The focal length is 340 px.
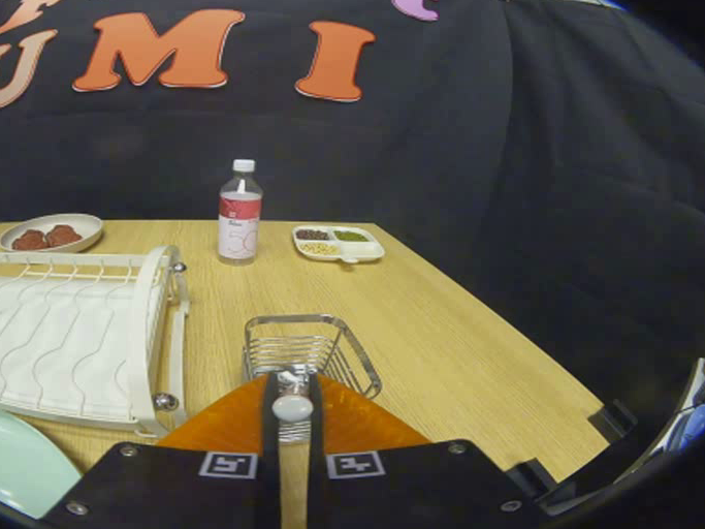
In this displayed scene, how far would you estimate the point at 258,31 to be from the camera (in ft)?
1.741

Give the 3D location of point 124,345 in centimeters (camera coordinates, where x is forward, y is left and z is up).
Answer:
(27.2, 22.2, -9.5)

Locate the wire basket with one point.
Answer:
(311, 350)

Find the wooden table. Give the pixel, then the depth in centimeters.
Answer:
(460,343), 39.7 centimeters

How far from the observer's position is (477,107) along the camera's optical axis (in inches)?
31.68

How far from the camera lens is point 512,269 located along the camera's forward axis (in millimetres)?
897

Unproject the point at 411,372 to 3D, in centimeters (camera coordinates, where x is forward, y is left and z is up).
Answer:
(33.1, -6.5, -12.6)

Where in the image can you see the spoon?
(292, 407)

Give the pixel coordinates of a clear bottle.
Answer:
[239, 211]

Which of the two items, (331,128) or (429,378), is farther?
(331,128)

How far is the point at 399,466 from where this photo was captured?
6.7 cm

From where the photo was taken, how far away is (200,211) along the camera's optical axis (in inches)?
27.58

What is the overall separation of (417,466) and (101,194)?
798mm

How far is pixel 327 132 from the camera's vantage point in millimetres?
721

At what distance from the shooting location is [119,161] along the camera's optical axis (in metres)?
0.565

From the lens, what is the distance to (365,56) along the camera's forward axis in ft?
2.128

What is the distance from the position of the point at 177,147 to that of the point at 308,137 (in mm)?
292

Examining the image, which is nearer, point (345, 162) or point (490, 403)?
point (490, 403)

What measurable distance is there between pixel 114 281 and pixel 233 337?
0.631 feet

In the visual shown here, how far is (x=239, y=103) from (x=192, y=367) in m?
0.608

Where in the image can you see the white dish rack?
(27, 334)

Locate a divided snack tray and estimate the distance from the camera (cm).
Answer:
(337, 241), 61.1 cm

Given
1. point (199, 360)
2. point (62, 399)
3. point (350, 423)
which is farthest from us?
point (199, 360)
